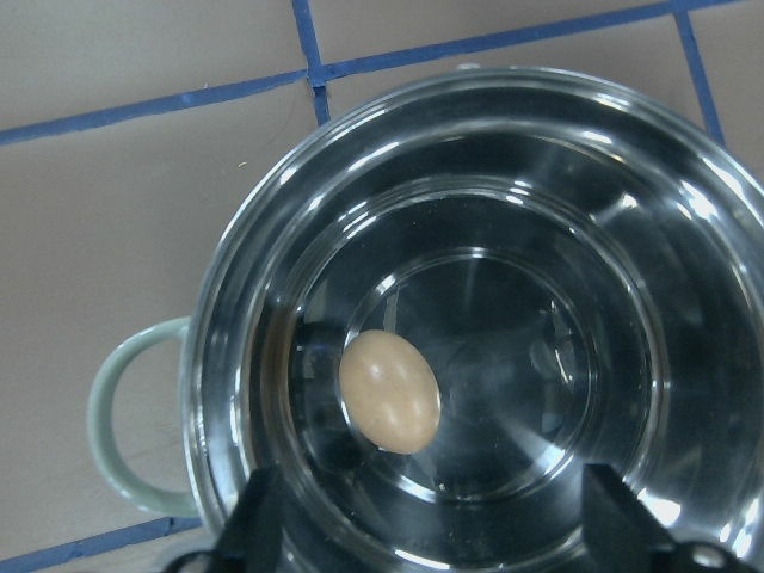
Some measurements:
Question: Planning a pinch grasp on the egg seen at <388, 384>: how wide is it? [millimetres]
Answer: 60

